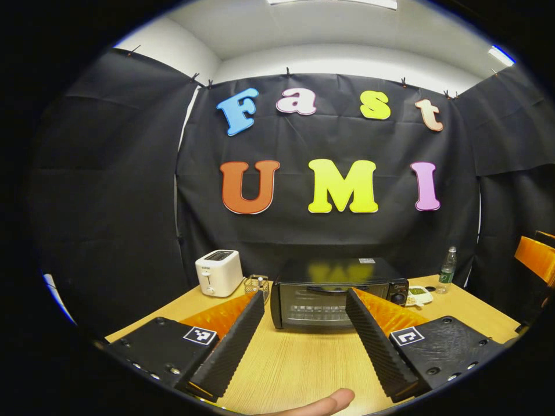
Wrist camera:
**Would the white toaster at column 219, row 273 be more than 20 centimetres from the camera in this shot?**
yes

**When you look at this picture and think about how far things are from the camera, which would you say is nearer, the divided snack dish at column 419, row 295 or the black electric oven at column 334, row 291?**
the black electric oven

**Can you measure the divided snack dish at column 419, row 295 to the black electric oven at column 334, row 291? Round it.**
38 centimetres

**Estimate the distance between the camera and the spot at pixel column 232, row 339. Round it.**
7 centimetres

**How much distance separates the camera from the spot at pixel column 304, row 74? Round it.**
87 centimetres

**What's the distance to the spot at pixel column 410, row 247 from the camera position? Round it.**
70 centimetres

